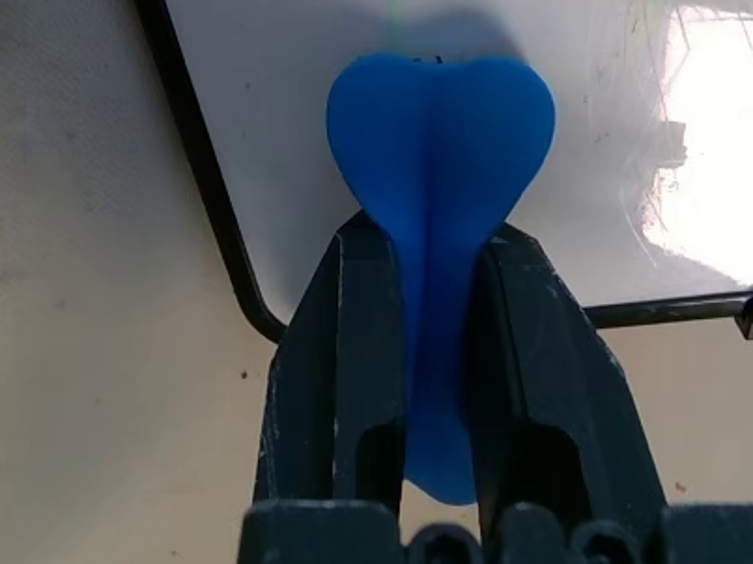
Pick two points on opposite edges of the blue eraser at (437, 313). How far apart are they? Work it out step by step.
Physical size ≈ 6.6 cm
Opposite edges: (434, 495), (442, 62)
Size in pixels = √((442 - 434)² + (495 - 62)²) = 433 px
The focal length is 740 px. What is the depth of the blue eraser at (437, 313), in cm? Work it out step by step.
Distance = focal length × physical size / size in pixels = 740 × 6.6 / 433 = 11.3 cm
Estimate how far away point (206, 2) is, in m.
0.110
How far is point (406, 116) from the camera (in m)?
0.105
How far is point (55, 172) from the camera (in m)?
0.114
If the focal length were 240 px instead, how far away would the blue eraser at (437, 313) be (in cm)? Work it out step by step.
Distance = focal length × physical size / size in pixels = 240 × 6.6 / 433 = 3.7 cm
